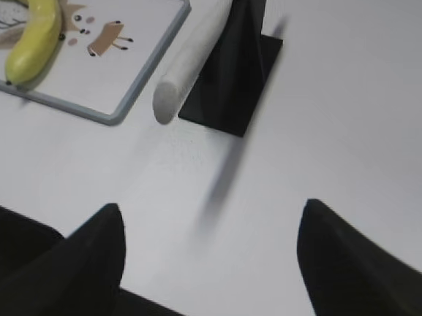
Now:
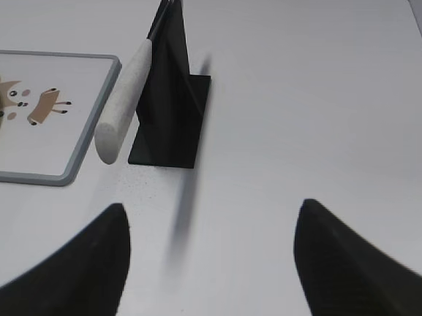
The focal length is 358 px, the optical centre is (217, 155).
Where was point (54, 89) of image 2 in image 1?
[118, 22]
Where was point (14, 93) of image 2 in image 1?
[79, 17]
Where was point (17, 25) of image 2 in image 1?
out of view
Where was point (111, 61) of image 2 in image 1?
[181, 3]
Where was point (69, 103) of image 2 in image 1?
[131, 40]
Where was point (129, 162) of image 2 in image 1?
[179, 116]
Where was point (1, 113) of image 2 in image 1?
[63, 36]
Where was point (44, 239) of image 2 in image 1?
[85, 174]
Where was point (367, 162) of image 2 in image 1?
out of view
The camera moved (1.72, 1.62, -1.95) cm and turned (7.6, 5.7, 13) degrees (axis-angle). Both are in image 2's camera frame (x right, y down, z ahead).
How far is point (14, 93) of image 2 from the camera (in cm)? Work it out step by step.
Match in image 1: (79, 17)
Lens distortion: small
With the camera's turn undone = (79, 17) rotated by (-7.6, -5.7, -13) degrees = (19, 102)
Disparity in y = 102 - 93 = 9 px, too small to triangulate
Depth ~ 48.8 cm
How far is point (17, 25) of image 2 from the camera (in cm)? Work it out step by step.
Match in image 1: out of view, so can't triangulate
Depth ~ 58.3 cm
